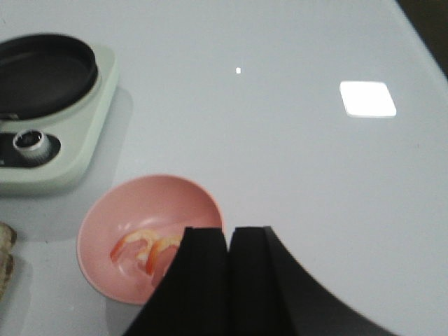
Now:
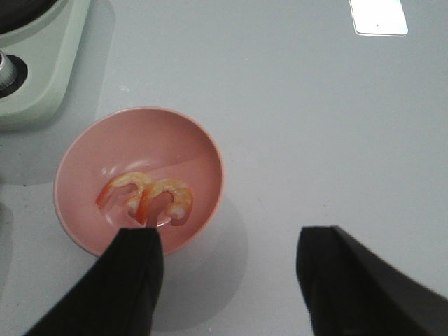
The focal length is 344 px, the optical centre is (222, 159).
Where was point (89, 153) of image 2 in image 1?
[107, 212]
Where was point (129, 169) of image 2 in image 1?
[140, 227]
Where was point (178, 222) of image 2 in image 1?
hidden
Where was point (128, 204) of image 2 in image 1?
[138, 257]
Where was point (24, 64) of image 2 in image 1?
[58, 141]
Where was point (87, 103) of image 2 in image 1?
[105, 172]
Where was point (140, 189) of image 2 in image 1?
[149, 244]
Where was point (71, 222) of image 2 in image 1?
[90, 271]
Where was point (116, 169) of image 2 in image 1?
[129, 226]
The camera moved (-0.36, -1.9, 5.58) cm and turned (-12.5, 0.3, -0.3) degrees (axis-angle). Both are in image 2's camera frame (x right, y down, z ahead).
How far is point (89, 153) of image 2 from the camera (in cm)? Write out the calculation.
Match in image 1: (107, 212)
Lens distortion: small
With the camera's turn undone = (107, 212) rotated by (12.5, -0.3, 0.3) degrees = (106, 136)
Shift in x = 106 − 89 = 17 px
Pixels from centre = 106 − 222 = -116 px
Depth = (focal length × move right − pixels from centre × move ahead) ÷ shift = (344 × (-0.36) − (-116) × 5.58) ÷ 17 = (-123.84 − (-647.28)) ÷ 17 = 523.44 ÷ 17 = 30.8 cm
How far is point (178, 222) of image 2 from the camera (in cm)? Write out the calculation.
Match in image 1: hidden, so can't triangulate
Depth ≈ 30.4 cm
